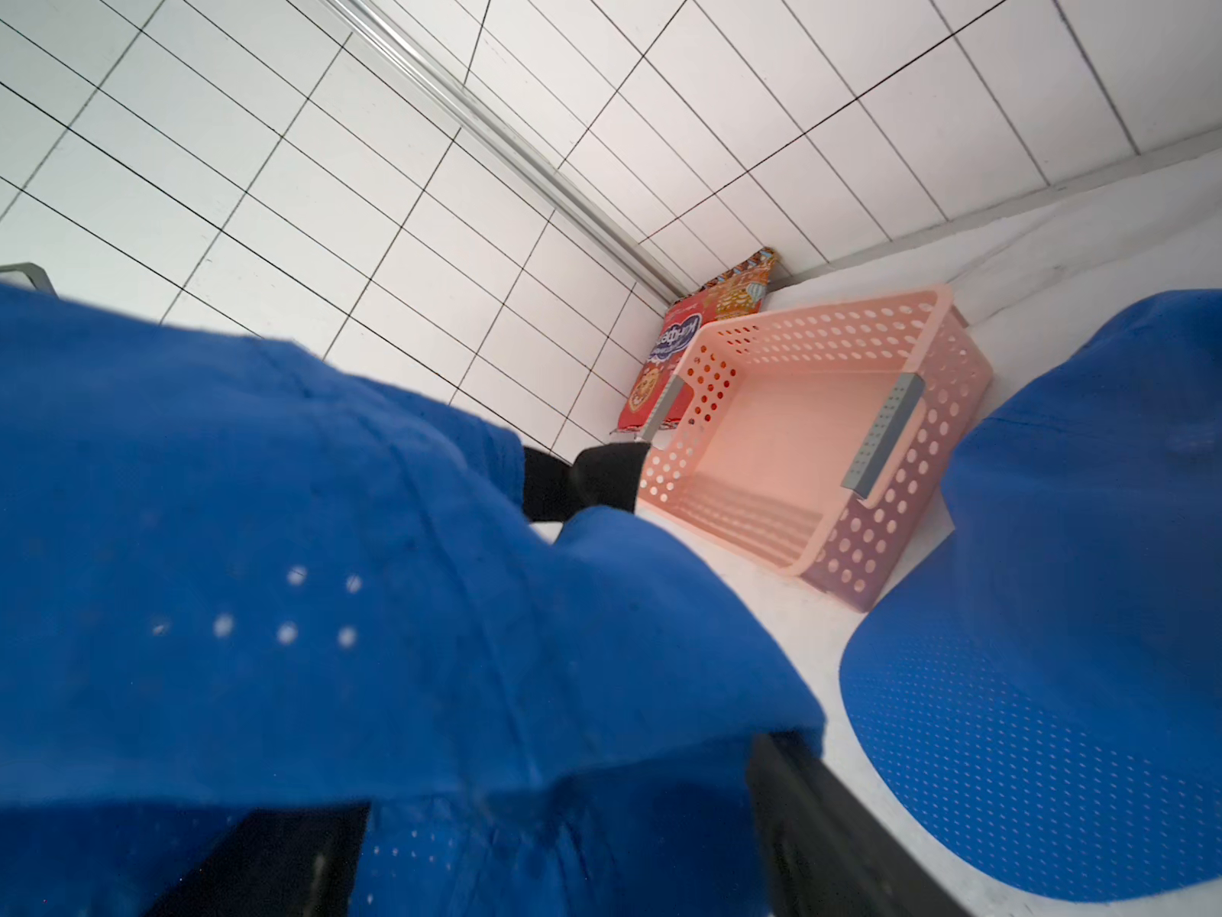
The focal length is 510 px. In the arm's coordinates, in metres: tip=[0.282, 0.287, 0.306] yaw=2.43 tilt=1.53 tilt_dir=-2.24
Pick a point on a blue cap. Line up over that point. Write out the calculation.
Blue cap: at (1075, 679)
Going straight down, the gripper lands: below the image
Gap right in the image ~ 0.063 m
Gap up in the image ~ 0.090 m
Image right, in the arm's axes = (cos(yaw), sin(yaw)) = (cos(2.43), sin(2.43)) = (-0.757, 0.653)
Image up, in the arm's axes = (-sin(yaw), cos(yaw)) = (-0.653, -0.757)
Move = gap right * image right + gap up * image up = 0.063 * (-0.757, 0.653) + 0.090 * (-0.653, -0.757) = (-0.106, -0.027) m
New position = tip + move = (0.282, 0.287) + (-0.106, -0.027) = (0.176, 0.260) m
Length of the move = sqrt((-0.106)**2 + (-0.027)**2) = 0.109 m
Already lined up (within 0.02 m)? 0.109 >= 0.02, so no
